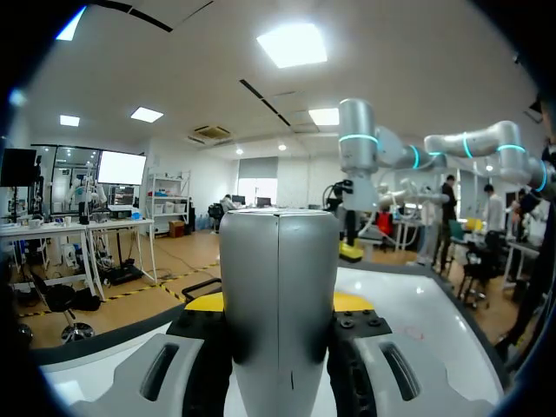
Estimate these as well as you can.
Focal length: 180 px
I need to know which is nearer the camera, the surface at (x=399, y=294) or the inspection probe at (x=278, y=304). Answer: the inspection probe at (x=278, y=304)
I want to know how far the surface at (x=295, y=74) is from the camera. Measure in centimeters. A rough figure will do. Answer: 183 cm
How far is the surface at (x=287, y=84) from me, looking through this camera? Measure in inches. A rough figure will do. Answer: 82 in
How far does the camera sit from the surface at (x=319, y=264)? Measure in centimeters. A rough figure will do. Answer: 7 cm
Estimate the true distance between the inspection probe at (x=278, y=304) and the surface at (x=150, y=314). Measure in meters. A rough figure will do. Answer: 1.75 m
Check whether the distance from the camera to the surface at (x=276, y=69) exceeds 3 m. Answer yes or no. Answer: no
